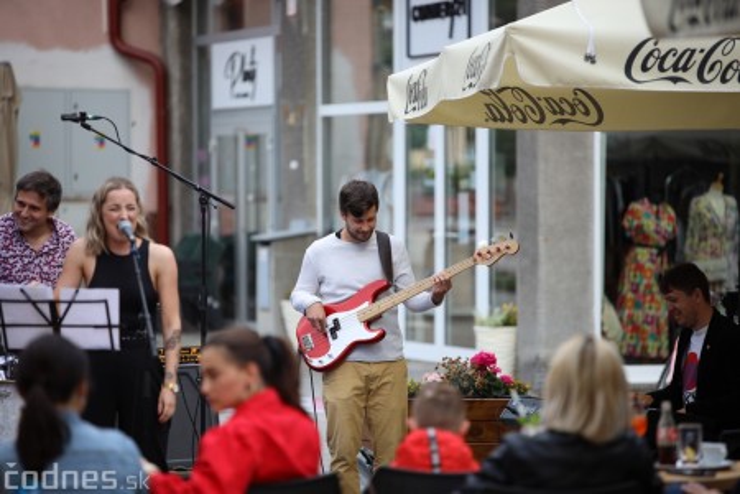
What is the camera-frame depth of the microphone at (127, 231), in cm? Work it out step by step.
Opposite edges: (119, 220), (135, 240)
Real size across the line of sight ≈ 11.0 cm
Size in the image = √((135 − 119)² + (240 − 220)²) = 26 px
Focal length ≈ 3230 px
Depth = focal length × real size ÷ size in the image = 3230 × 11.0 ÷ 26 = 1366.5 cm
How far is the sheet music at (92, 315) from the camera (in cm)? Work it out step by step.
Opposite edges: (59, 319), (119, 319)
Real size across the line of sight ≈ 24.6 cm
Size in the image = 119 − 59 = 60 px
Depth = focal length × real size ÷ size in the image = 3230 × 24.6 ÷ 60 = 1324.3 cm
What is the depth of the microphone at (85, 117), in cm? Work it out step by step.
Opposite edges: (60, 117), (104, 117)
Real size across the line of sight ≈ 22.2 cm
Size in the image = 104 − 60 = 44 px
Depth = focal length × real size ÷ size in the image = 3230 × 22.2 ÷ 44 = 1629.7 cm
